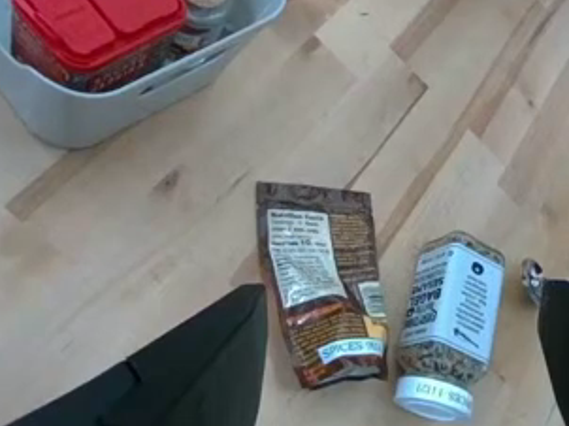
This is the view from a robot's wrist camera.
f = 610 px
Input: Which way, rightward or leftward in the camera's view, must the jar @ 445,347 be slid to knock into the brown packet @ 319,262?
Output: leftward
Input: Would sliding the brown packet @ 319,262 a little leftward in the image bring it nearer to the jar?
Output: no
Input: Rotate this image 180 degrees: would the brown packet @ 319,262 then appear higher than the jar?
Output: no
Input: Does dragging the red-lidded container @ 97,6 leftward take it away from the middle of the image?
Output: yes
